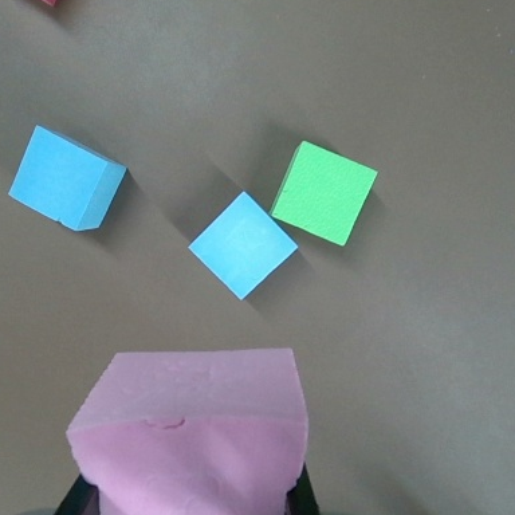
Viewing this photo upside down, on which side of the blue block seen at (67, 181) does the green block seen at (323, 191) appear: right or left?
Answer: left
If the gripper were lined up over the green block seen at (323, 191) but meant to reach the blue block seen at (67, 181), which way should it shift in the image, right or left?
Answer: left
